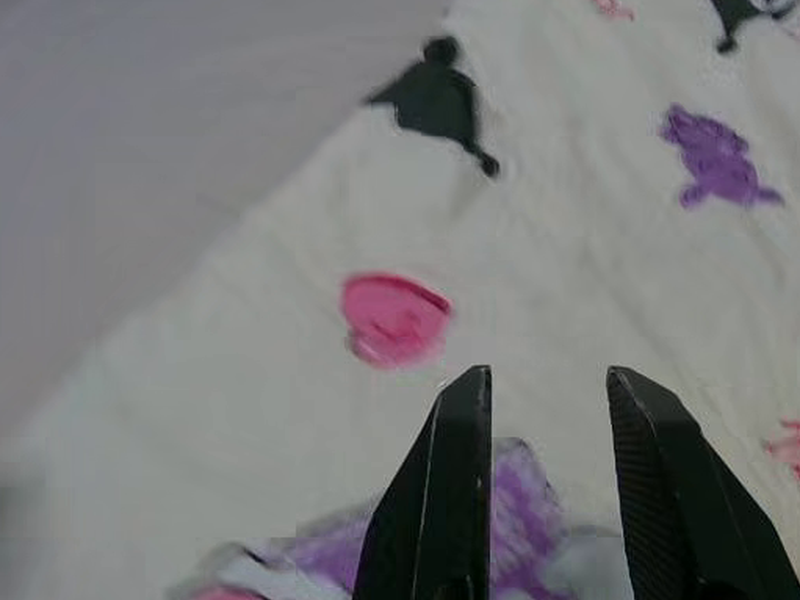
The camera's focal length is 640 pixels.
(1) What's the pink heart's width? Roughly is fine.
Solution: 6 cm.
(2) Work out how far the pink heart is from the camera's viewpoint. Roughly is fine.
Solution: 37 cm.
